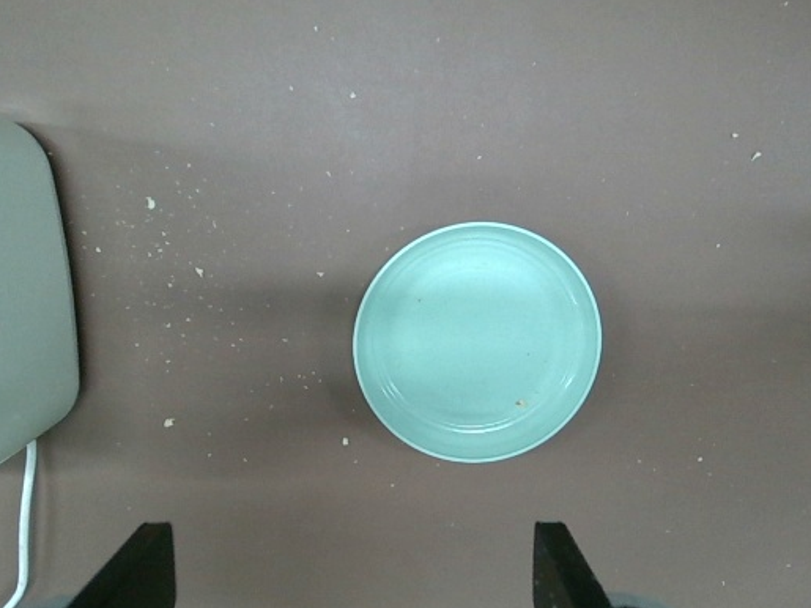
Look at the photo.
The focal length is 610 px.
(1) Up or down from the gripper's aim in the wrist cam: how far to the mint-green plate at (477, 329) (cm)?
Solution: up by 1.1 cm
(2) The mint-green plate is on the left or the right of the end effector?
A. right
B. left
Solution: A. right
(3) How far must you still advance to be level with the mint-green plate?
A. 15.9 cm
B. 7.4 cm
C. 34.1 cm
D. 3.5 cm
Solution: C. 34.1 cm
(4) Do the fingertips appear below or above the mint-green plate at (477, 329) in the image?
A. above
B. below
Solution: B. below
